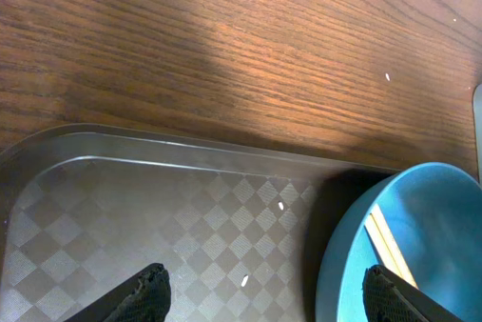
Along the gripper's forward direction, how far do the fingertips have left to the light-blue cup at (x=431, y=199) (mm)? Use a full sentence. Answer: Depth-wise, along the approach, the light-blue cup at (x=431, y=199) lies in front of the fingers by 157 millimeters.
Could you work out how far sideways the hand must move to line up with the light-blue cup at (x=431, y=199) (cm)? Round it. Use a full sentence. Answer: Relative to the jaws, the side-to-side position of the light-blue cup at (x=431, y=199) is 14 centimeters right.
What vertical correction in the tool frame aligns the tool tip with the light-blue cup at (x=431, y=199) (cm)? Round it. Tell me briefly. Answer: Go 7 centimeters down.
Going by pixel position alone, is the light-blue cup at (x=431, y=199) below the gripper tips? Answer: No.
